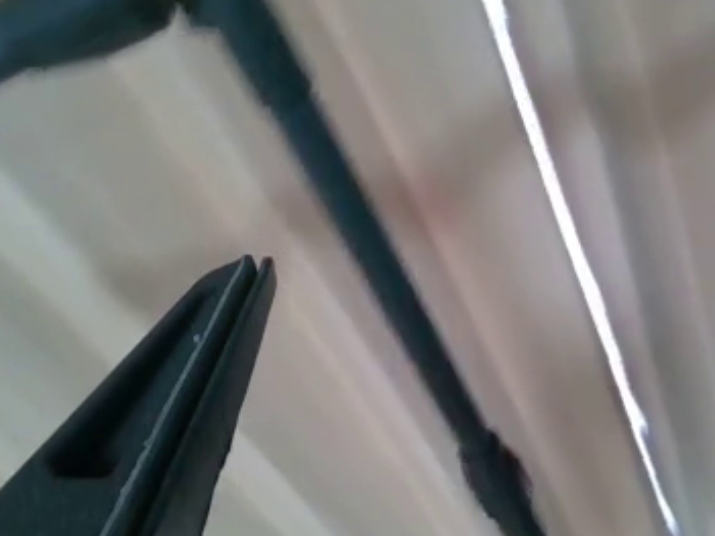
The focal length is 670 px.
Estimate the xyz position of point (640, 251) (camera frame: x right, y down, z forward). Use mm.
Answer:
(254, -16, 563)

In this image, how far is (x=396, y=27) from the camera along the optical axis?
47.2 centimetres

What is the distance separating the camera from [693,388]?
63.5 centimetres

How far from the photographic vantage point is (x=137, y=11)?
0.211 meters

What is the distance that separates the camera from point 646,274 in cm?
57.3

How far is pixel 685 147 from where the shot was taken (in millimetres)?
496

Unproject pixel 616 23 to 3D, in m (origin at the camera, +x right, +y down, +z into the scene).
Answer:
(0.183, -0.173, 0.452)

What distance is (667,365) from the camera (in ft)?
2.061

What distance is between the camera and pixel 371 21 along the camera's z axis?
1.541 ft

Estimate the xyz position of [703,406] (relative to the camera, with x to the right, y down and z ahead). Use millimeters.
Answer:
(362, 145, 639)

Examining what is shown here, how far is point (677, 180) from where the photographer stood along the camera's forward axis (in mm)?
513

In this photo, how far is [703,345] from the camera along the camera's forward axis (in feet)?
1.976
